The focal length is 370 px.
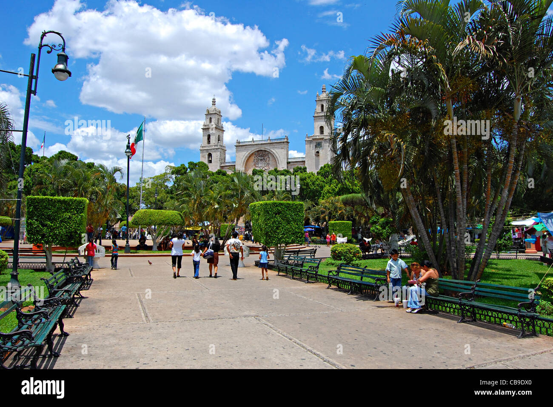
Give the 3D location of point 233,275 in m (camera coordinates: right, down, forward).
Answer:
(-1.46, 2.42, 12.60)

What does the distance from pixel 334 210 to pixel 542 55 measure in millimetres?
37307

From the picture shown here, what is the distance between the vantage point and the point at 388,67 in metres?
9.52

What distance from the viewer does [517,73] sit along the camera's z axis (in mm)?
8078

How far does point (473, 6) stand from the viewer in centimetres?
838

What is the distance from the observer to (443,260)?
13469 millimetres

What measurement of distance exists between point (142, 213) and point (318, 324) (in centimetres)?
2054

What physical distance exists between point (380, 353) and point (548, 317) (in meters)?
3.40

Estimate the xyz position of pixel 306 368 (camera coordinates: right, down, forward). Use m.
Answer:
(0.36, 1.93, 4.38)

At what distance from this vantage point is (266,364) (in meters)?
4.48

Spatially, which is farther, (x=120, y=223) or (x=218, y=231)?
(x=120, y=223)

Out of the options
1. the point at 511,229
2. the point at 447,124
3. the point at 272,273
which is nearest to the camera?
the point at 447,124

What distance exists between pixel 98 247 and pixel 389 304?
15125 mm

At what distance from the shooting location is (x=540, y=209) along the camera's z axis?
3391cm

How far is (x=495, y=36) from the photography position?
26.9ft

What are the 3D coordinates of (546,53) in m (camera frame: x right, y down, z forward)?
(5.82, -3.22, 8.05)

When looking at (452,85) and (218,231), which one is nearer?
(452,85)

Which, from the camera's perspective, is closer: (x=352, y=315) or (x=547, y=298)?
(x=352, y=315)

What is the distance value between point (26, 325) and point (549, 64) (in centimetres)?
1078

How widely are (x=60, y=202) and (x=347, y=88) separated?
10.4 m

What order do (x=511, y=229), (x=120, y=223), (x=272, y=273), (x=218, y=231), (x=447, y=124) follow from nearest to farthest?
(x=447, y=124) → (x=272, y=273) → (x=511, y=229) → (x=218, y=231) → (x=120, y=223)

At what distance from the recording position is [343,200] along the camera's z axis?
3594 centimetres
